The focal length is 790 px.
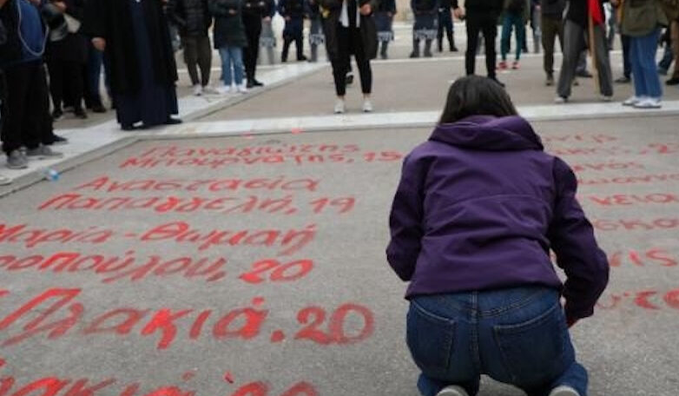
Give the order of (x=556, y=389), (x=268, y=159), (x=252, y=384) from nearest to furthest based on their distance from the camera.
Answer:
1. (x=556, y=389)
2. (x=252, y=384)
3. (x=268, y=159)

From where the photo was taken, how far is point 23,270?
4.37 m

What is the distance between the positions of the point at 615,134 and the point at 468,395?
574cm

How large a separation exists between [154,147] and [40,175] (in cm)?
151

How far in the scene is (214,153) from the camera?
24.9ft

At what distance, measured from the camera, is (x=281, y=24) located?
31.0 meters

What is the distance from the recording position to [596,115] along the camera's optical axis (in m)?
8.52

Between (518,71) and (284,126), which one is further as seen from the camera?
(518,71)

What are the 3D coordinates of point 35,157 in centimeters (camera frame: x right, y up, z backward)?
(-283, 38, -762)

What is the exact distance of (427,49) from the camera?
18.6 m

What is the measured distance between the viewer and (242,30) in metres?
12.6

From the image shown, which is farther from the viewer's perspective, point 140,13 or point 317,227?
point 140,13

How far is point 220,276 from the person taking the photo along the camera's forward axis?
4.10m

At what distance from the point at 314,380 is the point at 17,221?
3250 mm

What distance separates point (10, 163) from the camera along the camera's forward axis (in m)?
7.17

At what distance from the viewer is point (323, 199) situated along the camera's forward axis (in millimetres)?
5607

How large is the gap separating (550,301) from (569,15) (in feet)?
26.4

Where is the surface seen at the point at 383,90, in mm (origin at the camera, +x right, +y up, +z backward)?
(673, 1639, -12090)

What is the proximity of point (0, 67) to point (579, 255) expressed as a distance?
595 centimetres

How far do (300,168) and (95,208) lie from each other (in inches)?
68.9

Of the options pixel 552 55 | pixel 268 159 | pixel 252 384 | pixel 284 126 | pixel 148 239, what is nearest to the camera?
pixel 252 384

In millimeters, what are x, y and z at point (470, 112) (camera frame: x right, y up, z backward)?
(424, 278, -2551)

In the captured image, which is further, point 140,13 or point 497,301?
point 140,13
